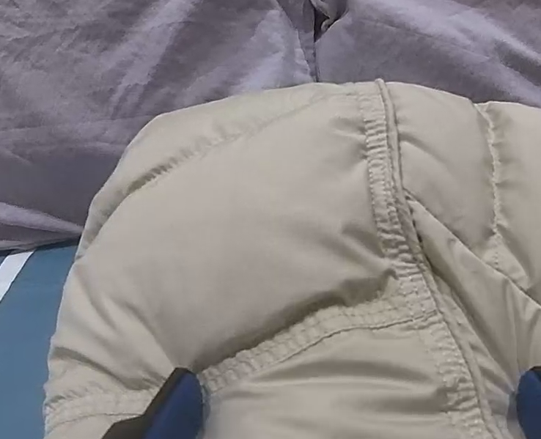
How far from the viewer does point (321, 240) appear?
120mm

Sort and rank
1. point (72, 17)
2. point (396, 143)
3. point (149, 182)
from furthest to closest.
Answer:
point (72, 17)
point (149, 182)
point (396, 143)

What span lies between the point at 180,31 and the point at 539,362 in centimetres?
33.0

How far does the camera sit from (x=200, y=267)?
12.6 centimetres

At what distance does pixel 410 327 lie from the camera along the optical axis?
0.109m

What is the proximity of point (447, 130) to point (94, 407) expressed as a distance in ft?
0.453

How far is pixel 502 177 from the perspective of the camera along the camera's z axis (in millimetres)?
125

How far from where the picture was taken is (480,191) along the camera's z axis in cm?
12.4

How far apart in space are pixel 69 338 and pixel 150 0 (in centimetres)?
29.0

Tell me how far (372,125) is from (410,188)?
2.6cm

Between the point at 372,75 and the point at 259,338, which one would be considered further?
the point at 372,75

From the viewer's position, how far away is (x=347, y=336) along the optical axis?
0.110 metres

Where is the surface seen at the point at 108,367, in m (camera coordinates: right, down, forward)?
(-0.050, 0.042, 0.123)

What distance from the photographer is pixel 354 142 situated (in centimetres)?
13.5

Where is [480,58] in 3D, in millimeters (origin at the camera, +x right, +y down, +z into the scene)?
(152, -126, 298)

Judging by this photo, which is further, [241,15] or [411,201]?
[241,15]

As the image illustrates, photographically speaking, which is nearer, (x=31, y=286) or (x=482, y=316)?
(x=482, y=316)

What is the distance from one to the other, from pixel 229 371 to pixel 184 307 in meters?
0.022

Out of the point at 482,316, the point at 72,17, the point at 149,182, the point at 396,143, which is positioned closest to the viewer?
the point at 482,316

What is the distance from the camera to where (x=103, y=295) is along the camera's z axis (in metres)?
0.134

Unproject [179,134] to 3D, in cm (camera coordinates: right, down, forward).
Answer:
(-3.4, -3.1, 16.3)

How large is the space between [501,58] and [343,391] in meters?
0.300

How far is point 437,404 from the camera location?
97mm
